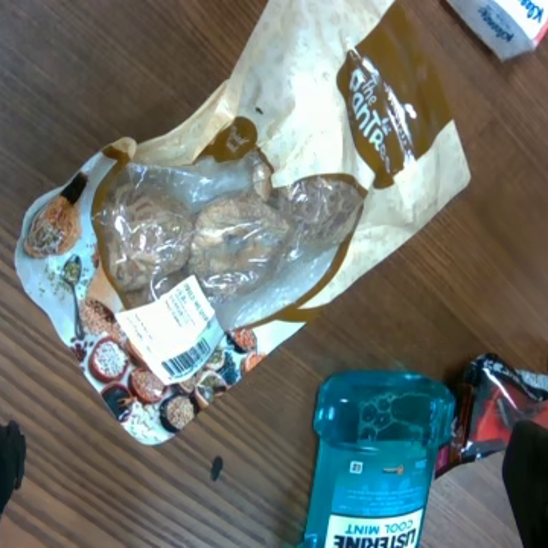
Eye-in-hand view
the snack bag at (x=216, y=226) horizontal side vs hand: left
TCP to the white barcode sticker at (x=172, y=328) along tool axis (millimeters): 112
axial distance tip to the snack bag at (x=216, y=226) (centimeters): 12.6
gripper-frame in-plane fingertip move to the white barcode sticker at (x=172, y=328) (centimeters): 3.8 left; 4.3 down
